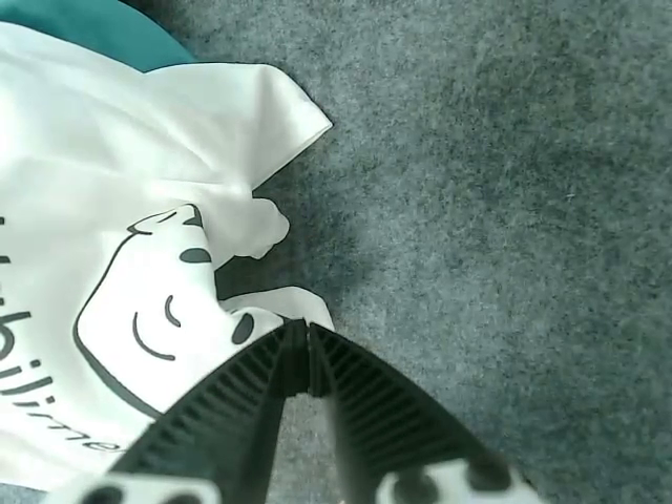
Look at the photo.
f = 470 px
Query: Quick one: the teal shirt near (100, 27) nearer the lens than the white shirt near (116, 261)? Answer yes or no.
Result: no
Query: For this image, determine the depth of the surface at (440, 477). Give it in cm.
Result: The surface at (440, 477) sits about 8 cm away.
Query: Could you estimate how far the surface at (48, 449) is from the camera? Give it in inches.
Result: Somewhere near 7 in.
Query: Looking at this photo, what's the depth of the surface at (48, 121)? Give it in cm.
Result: Roughly 15 cm from the viewpoint.
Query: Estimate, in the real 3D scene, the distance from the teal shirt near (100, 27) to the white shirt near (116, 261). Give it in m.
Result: Somewhere around 0.11 m.
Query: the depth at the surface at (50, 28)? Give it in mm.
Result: 185 mm.
